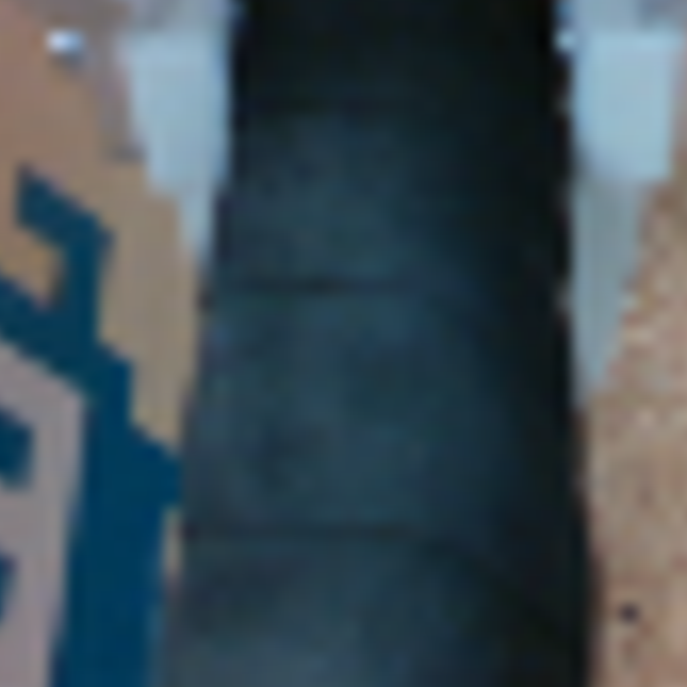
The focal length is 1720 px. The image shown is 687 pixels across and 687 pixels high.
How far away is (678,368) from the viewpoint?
27.6 centimetres

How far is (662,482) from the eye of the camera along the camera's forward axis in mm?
269

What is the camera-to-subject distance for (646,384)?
0.278m

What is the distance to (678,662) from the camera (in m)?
0.255

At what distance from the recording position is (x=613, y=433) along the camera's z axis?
0.277m
